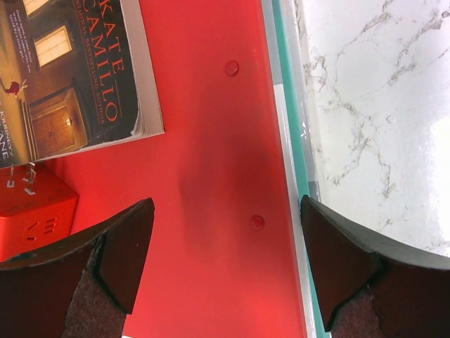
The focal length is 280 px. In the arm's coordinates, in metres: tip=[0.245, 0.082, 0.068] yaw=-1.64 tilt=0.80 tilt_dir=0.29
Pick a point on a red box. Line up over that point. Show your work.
Red box: at (35, 221)
Spot straight below the gripper: (235, 197)
Offset right in the image ≈ -0.163 m
Offset up in the image ≈ -0.029 m
Image right, in the arm's axes = (cos(yaw), sin(yaw)) = (cos(-1.64), sin(-1.64)) = (-0.069, -0.998)
Image up, in the arm's axes = (-sin(yaw), cos(yaw)) = (0.998, -0.069)
Move = offset right × image right + offset up × image up = -0.163 × (-0.069, -0.998) + (-0.029) × (0.998, -0.069) = (-0.018, 0.165) m
Target = tip + move = (0.245, 0.082) + (-0.018, 0.165) = (0.227, 0.247) m
Distance to move = √((-0.018)² + 0.165²) = 0.166 m
Lined up before moving (within 0.02 m)? 0.166 ≥ 0.02, so no
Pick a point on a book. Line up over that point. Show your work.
Book: at (79, 91)
Spot straight below the gripper: (235, 197)
Offset right in the image ≈ -0.113 m
Offset up in the image ≈ 0.067 m
Image right, in the arm's axes = (cos(yaw), sin(yaw)) = (cos(-1.64), sin(-1.64)) = (-0.069, -0.998)
Image up, in the arm's axes = (-sin(yaw), cos(yaw)) = (0.998, -0.069)
Move = offset right × image right + offset up × image up = -0.113 × (-0.069, -0.998) + 0.067 × (0.998, -0.069) = (0.075, 0.108) m
Target = tip + move = (0.245, 0.082) + (0.075, 0.108) = (0.320, 0.190) m
Distance to move = √(0.075² + 0.108²) = 0.131 m
Lined up before moving (within 0.02 m)? 0.131 ≥ 0.02, so no
